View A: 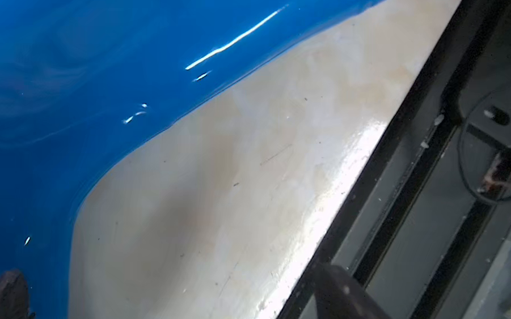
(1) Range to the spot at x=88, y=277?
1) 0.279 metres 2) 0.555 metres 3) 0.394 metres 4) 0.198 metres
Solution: 4
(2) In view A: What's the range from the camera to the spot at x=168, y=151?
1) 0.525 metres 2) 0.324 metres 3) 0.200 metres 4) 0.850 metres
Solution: 3
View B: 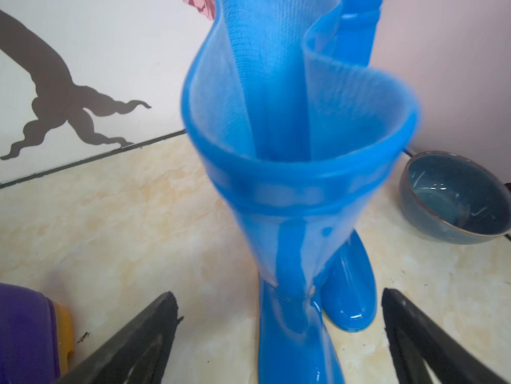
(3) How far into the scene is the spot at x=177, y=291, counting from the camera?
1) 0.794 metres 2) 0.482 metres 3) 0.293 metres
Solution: 3
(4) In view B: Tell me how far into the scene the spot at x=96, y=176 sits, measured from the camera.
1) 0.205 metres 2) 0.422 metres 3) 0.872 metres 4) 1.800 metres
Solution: 2
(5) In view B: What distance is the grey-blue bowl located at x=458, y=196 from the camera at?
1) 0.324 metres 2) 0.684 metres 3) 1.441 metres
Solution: 1
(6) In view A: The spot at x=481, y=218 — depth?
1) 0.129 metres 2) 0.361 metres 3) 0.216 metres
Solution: 3
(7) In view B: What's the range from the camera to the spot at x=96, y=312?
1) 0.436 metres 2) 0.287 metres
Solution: 2
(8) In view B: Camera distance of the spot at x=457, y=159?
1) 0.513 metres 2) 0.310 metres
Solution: 2
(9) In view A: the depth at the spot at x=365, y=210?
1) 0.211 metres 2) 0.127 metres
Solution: 1
